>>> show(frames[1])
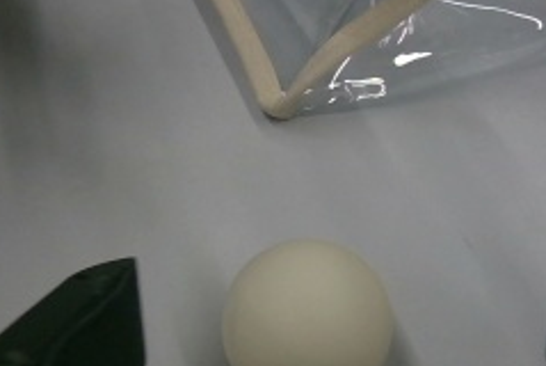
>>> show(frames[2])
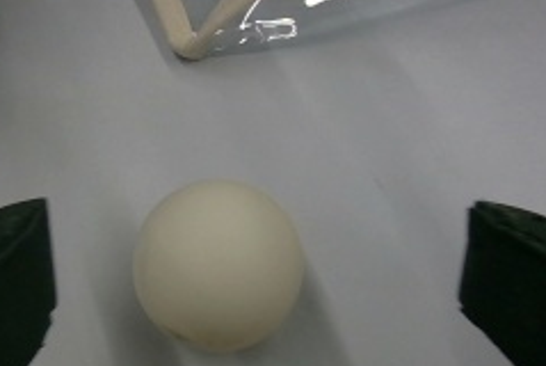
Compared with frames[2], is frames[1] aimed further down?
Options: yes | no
no
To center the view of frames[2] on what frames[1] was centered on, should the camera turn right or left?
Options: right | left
left
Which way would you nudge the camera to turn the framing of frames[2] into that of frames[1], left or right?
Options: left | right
left
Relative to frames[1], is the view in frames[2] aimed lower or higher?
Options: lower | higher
lower
